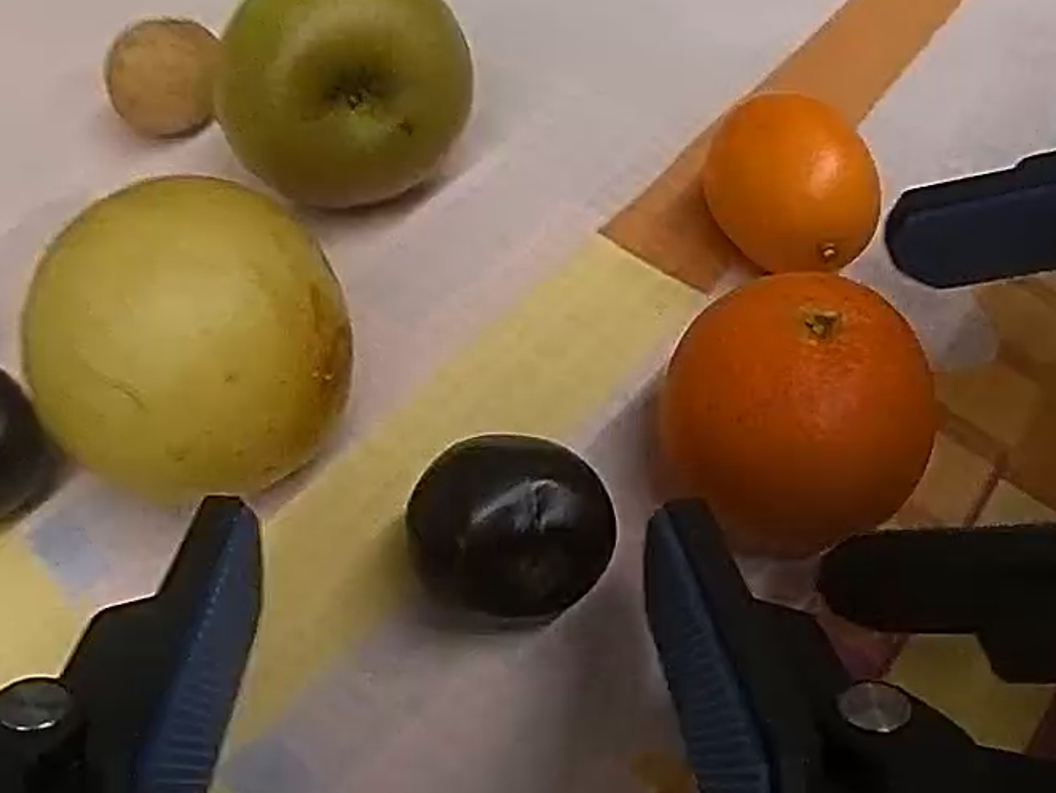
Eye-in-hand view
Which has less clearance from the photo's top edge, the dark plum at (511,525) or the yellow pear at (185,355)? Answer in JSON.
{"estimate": "the yellow pear"}
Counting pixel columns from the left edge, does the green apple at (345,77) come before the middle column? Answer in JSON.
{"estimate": "yes"}
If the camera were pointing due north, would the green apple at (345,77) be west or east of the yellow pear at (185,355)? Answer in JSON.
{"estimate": "east"}
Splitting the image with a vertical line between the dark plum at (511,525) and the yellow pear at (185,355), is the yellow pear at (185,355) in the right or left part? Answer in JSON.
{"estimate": "left"}
